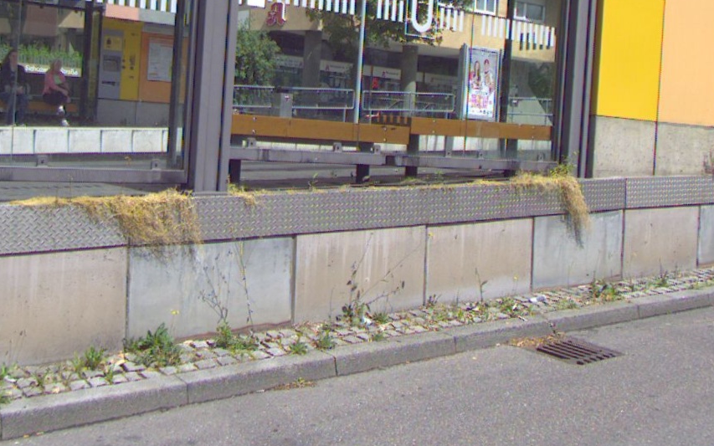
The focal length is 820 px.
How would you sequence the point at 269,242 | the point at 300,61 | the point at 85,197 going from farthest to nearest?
the point at 300,61 → the point at 269,242 → the point at 85,197

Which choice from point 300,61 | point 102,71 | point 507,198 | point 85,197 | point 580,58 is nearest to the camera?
point 85,197

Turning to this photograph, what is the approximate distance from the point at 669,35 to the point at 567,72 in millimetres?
1477

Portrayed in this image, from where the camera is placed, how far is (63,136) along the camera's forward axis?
13.1m

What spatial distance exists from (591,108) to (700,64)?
1.71 meters

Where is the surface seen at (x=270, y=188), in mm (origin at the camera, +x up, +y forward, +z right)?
(207, 5312, -560)

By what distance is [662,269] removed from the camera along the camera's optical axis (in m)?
8.11

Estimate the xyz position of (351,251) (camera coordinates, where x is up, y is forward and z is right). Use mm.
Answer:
(-181, 5776, -53)

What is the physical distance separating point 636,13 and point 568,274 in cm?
237

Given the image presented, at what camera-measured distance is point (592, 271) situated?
7.56 meters

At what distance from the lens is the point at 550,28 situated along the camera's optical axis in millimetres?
7614

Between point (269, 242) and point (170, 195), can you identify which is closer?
point (170, 195)

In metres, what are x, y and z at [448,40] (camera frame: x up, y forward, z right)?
(8.00, 38.27, 4.07)

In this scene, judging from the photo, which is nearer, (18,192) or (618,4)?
(18,192)

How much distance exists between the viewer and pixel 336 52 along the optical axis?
38.6m

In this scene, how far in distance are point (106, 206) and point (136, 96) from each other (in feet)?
40.3

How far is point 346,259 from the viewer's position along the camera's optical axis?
577 cm

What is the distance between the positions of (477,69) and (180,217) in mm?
18999

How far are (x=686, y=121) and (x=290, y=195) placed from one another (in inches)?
188

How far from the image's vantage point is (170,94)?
18.3 ft

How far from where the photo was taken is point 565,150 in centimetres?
736

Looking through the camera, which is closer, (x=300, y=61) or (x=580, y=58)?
(x=580, y=58)

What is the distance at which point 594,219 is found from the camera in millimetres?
7603
